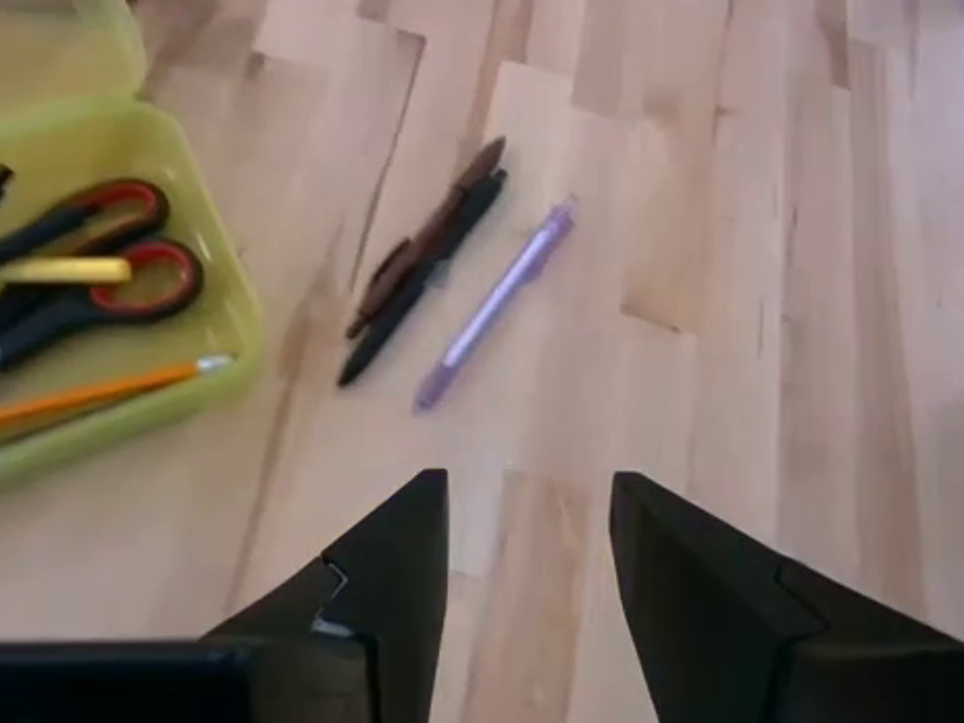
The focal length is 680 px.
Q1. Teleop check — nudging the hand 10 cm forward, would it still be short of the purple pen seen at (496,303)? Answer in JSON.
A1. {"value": true}

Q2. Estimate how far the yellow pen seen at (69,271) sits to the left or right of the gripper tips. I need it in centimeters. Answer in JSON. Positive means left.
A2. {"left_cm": 17.7}

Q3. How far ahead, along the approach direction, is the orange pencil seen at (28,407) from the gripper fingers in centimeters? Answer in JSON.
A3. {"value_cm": 15.5}

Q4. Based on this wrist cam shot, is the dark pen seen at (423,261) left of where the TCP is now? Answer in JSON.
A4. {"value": true}

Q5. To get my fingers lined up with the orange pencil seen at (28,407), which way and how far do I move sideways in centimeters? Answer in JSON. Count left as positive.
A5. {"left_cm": 19.1}

